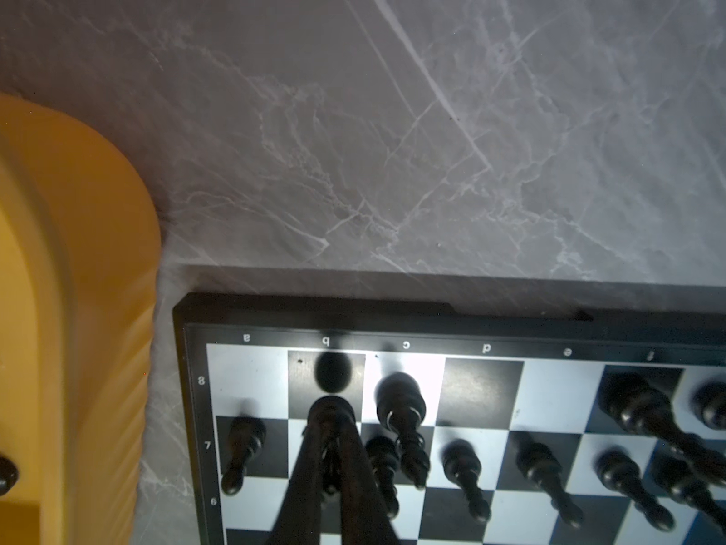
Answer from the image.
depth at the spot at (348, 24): 10.6cm
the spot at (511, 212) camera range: 12.9cm
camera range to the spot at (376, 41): 10.8cm
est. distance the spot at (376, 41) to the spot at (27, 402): 21.7cm
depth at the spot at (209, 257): 12.4cm
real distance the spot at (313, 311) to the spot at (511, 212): 8.8cm
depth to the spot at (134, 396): 11.5cm
